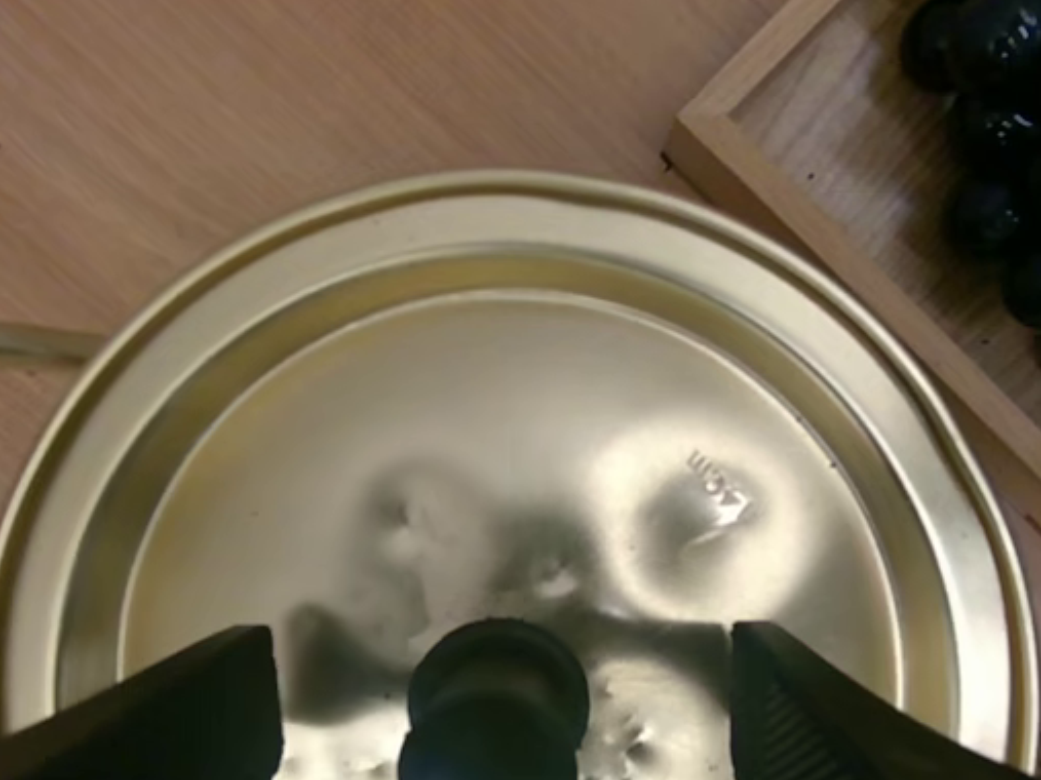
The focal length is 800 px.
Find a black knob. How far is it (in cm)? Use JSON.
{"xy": [497, 694], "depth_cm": 10.4}
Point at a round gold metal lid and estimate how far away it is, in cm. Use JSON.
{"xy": [561, 403], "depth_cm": 12.9}
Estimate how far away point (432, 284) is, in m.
0.13
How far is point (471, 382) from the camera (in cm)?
12.9
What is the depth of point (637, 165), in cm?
19.6
